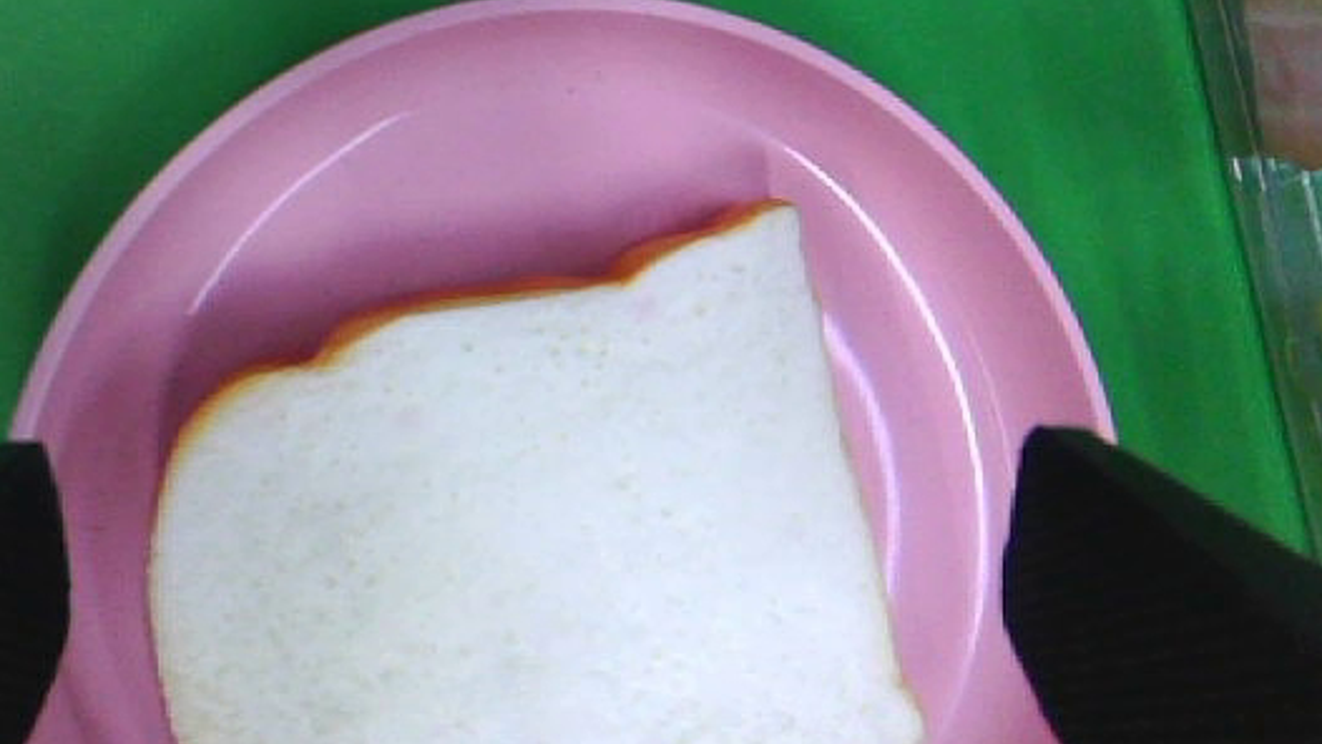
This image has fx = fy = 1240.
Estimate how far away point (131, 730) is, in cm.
21.5
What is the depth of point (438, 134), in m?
0.235
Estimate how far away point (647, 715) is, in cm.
22.1
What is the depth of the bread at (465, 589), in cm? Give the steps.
Actual size ≈ 12.7 cm
Opposite edges: (161, 675), (855, 480)
Size in pixels = √((855 − 161)² + (675 − 480)²) = 721 px
Depth = focal length × actual size ÷ size in pixels = 1240 × 12.7 ÷ 721 = 21.8 cm
